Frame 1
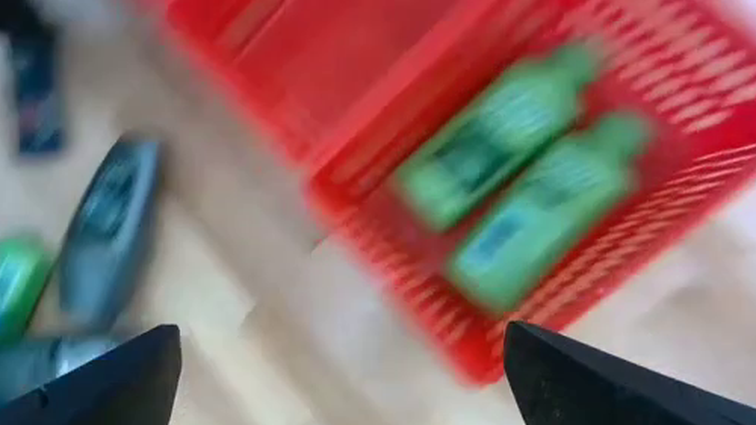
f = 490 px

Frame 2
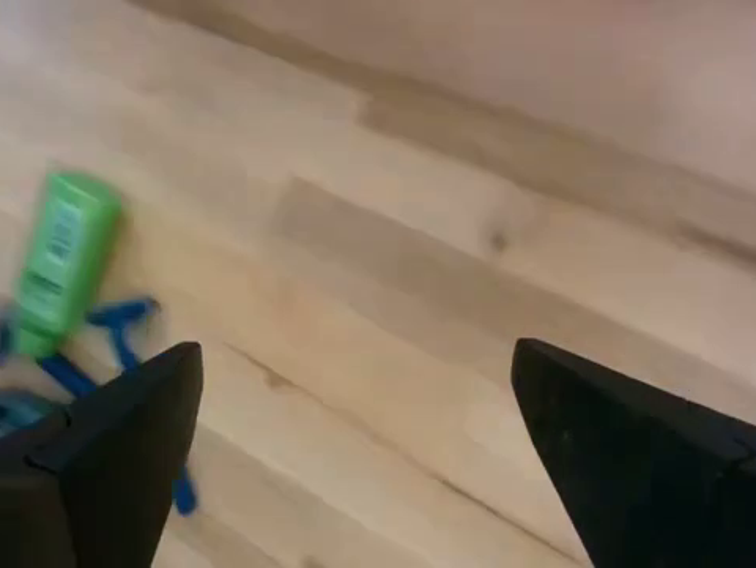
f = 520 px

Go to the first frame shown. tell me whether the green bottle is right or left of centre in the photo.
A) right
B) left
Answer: A)
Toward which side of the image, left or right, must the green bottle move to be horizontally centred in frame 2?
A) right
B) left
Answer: A)
